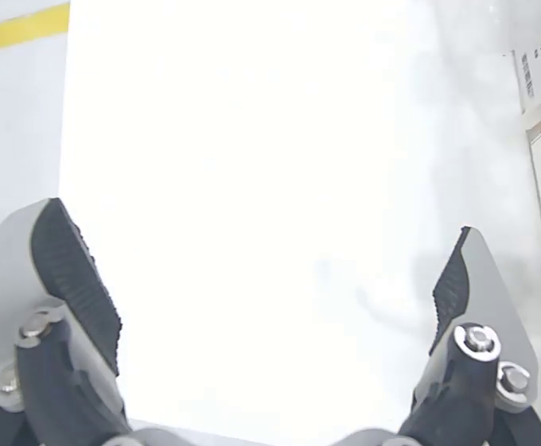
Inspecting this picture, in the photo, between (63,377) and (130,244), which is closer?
(63,377)

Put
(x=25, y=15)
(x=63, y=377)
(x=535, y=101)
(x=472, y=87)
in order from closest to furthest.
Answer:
(x=63, y=377)
(x=535, y=101)
(x=472, y=87)
(x=25, y=15)

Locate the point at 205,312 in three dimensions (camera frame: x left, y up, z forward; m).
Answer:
(0.056, -0.078, 0.331)

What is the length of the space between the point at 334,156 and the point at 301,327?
13.9cm

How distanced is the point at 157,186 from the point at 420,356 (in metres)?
0.261

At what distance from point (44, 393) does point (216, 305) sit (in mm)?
259

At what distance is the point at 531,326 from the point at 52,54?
1.389 m

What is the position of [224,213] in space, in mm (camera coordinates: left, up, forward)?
(39, 8, 330)

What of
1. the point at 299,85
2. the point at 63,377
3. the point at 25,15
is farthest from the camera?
the point at 25,15

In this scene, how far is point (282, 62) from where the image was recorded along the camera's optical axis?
31.8 cm

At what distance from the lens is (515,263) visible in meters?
0.261

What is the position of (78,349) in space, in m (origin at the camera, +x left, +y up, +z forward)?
(0.043, -0.028, 0.083)

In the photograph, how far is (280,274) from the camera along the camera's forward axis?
312 millimetres

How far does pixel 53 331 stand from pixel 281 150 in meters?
0.255

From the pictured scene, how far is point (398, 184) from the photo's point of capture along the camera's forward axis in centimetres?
28.7

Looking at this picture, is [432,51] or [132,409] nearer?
[432,51]

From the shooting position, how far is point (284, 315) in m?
0.310

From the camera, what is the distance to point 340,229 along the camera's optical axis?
299 mm

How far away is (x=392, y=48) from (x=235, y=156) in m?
0.153

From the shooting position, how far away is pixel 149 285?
0.349m

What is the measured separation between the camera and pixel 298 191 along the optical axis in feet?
1.018

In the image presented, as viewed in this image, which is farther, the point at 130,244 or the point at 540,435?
the point at 130,244

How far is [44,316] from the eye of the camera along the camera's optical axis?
8.4 cm
